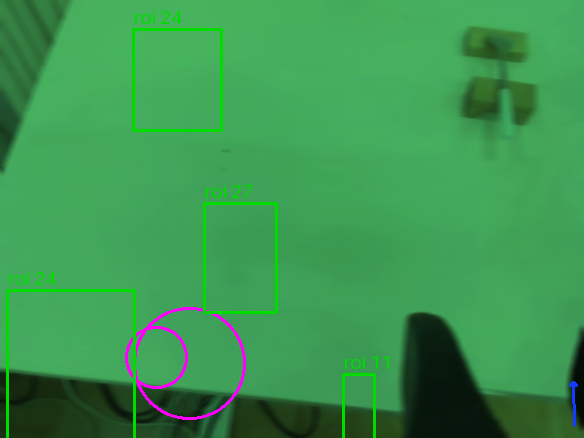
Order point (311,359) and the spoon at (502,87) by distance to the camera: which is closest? Point (311,359)
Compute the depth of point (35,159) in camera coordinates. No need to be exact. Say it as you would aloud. Twenty-one inches
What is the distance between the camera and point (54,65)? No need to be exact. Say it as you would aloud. Twenty-three inches
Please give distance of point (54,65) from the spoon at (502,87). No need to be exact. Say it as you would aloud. Eighteen inches
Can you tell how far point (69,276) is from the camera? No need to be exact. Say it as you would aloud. Nineteen inches
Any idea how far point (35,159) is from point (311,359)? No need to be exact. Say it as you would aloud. Thirteen inches
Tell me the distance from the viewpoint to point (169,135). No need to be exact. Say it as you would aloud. Twenty-two inches
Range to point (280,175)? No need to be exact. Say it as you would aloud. Twenty-one inches
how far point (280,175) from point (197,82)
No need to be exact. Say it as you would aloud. Six inches
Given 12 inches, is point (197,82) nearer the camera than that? Nope
